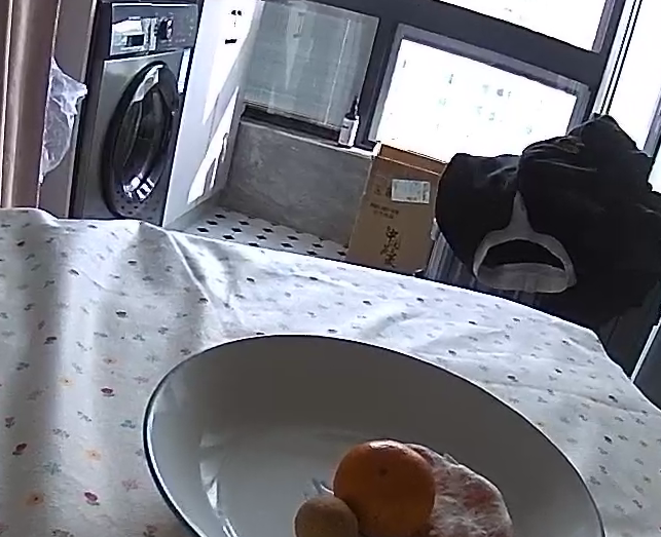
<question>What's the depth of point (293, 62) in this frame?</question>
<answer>303cm</answer>
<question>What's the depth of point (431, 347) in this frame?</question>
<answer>53cm</answer>
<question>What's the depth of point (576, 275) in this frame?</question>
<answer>130cm</answer>
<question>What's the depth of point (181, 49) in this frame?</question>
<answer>211cm</answer>
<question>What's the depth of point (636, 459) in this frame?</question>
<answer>47cm</answer>
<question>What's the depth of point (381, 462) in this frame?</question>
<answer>31cm</answer>
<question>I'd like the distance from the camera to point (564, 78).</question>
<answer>277cm</answer>
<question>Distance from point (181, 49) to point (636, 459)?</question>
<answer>191cm</answer>
